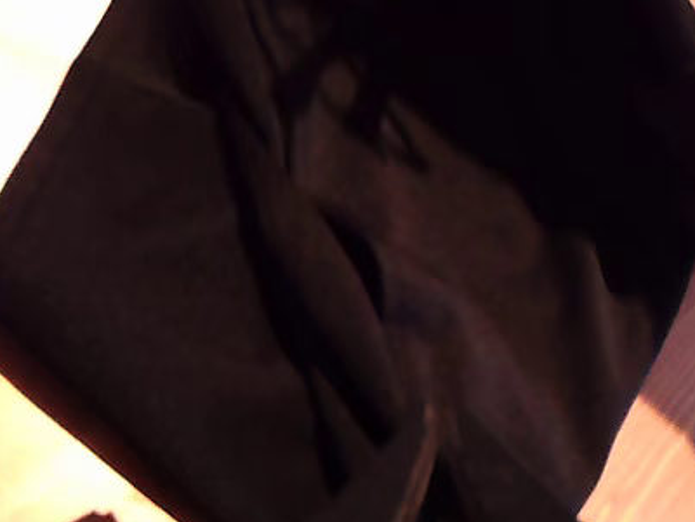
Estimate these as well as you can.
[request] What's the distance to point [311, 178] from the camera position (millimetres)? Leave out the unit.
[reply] 240
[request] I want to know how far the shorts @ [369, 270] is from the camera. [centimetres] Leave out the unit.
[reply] 24.0
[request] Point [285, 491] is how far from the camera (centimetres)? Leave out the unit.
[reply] 21.0
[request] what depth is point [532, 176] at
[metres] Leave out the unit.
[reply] 0.290
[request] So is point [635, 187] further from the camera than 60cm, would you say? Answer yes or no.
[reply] No.
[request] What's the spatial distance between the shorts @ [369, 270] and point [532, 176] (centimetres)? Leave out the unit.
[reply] 8.7
